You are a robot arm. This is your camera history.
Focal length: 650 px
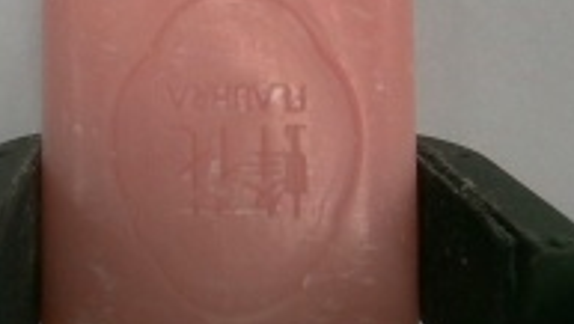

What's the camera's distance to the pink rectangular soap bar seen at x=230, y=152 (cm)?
7.9

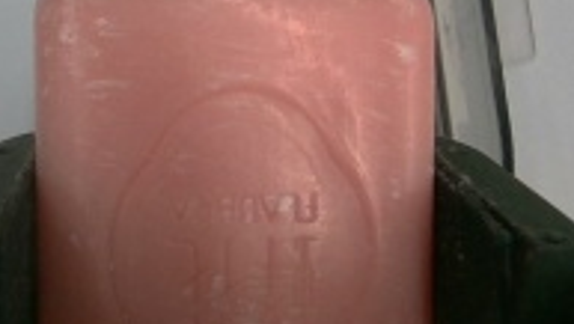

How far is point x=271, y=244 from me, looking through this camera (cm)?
8.0

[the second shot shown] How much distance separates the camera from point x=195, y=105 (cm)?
7.8

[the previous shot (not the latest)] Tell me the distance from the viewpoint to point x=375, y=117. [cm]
8.3

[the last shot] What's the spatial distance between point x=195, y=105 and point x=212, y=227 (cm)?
1.5

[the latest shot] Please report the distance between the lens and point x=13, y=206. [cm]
7.2

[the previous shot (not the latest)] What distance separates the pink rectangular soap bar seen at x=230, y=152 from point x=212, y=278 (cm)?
1.5

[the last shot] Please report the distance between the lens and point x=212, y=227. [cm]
7.9

